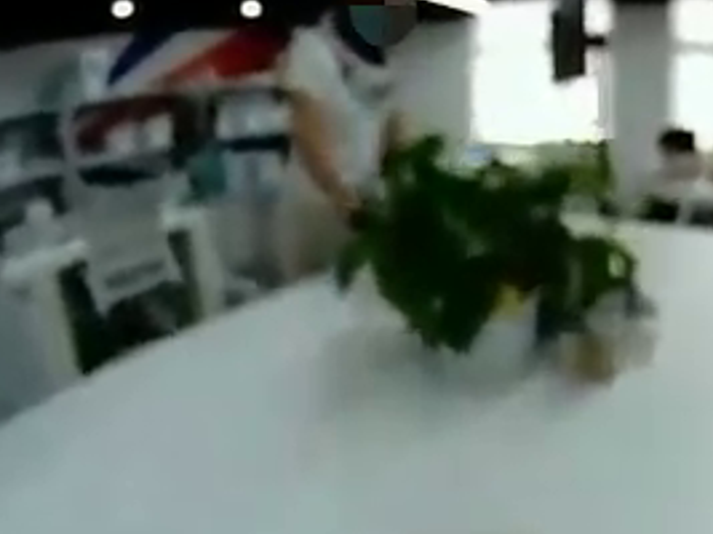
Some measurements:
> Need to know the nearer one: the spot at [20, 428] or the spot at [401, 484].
the spot at [401, 484]
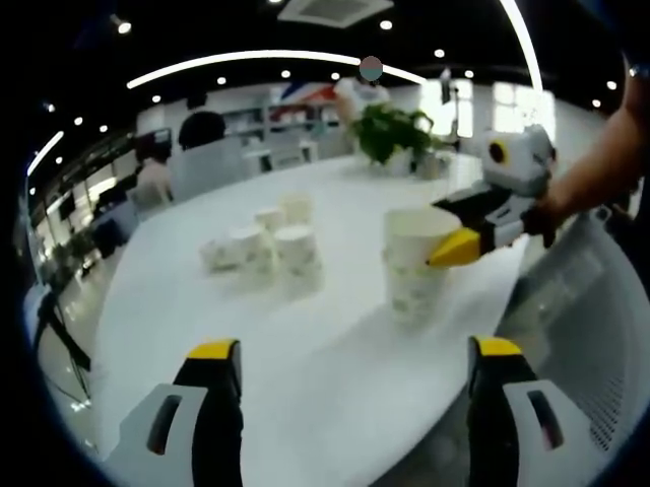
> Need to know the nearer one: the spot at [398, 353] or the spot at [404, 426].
the spot at [404, 426]
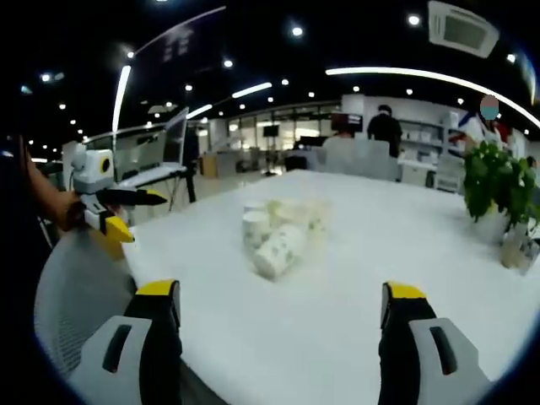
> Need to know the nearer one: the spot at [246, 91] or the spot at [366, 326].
the spot at [366, 326]
